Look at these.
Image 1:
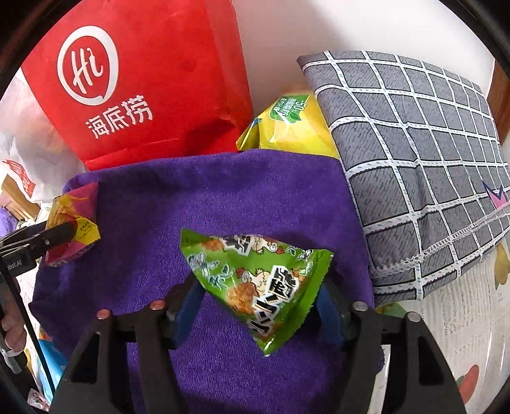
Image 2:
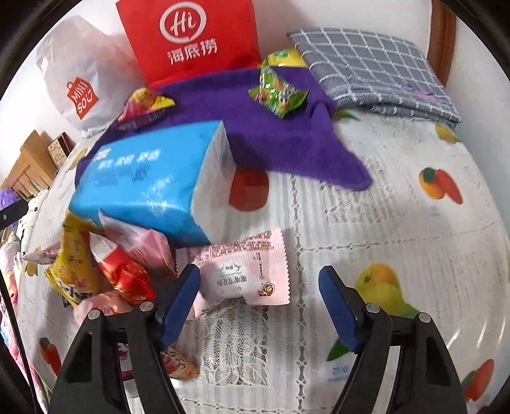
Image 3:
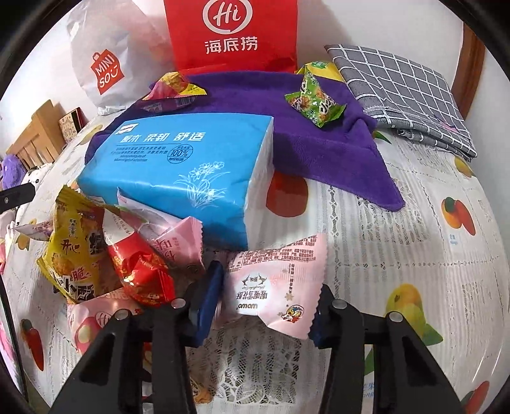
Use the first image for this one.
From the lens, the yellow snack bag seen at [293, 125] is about 14.9 centimeters away.
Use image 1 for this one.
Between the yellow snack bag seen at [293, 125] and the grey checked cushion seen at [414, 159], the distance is 10.6 centimeters.
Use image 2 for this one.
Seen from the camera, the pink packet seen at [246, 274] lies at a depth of 11.9 centimeters.
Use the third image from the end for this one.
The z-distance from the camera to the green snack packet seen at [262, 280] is 8.9 centimeters.
